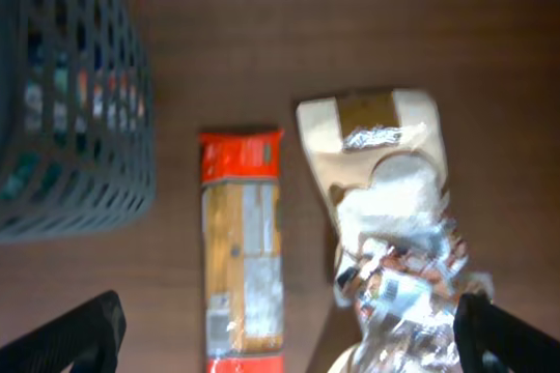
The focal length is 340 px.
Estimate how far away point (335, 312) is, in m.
0.379
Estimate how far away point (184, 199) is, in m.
0.399
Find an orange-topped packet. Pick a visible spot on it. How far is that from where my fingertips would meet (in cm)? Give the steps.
Where the fingertips would meet: at (289, 309), depth ≈ 9.5 cm
Orange-topped packet: at (242, 156), depth ≈ 37.3 cm
Forward = object depth - fingertip depth = 37.3 - 9.5 = 27.8 cm
Right of the fingertips ≈ -5.3 cm
Down from the fingertips ≈ -6.6 cm
Distance = √(forward² + right² + down²) = √(27.8² + (-5.3)² + (-6.6)²) = 29.1 cm
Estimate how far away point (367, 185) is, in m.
0.374
